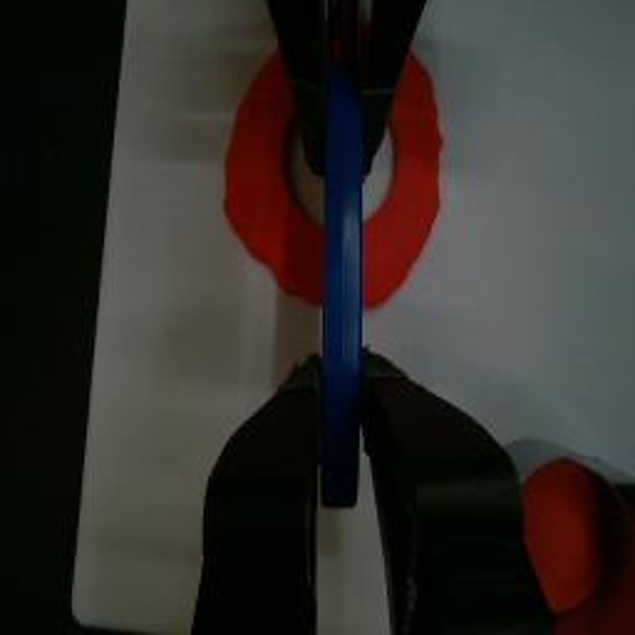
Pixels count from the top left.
[request] depth from camera for the board at <177, 398>
[reply] 19.6 centimeters
[request] Estimate the distance between the camera and point <576, 53>.
[reply] 20.6 centimeters
[request] What's the distance to point <207, 323> from the camera position?
[reply] 19.9 centimeters
[request] Check whether the distance from the camera to point <192, 586> is below 9.3 centimeters. Yes or no?
[reply] no
[request] which is nearer, point <559, 427> or point <31, 291>
[reply] point <559, 427>
[request] distance from camera to point <172, 222>?
[reply] 20.7 centimeters
[request] I'd like to know the distance between the board at <177, 398> and point <477, 363>.
[reply] 14.9 centimeters
[request] In this picture, how far from the camera is point <477, 363>?
[reply] 18.7 centimeters
